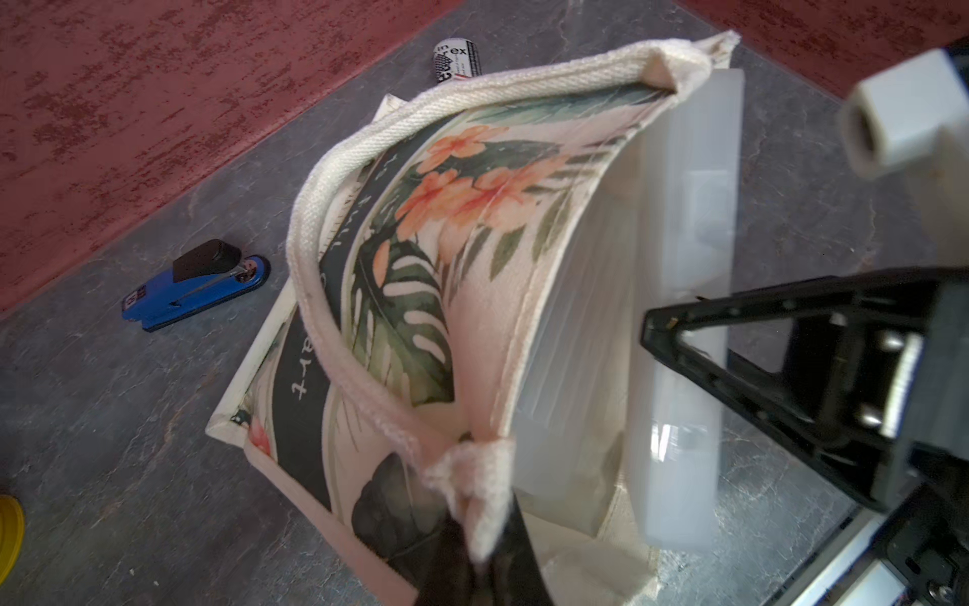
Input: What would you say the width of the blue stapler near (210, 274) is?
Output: Around 2.5 inches
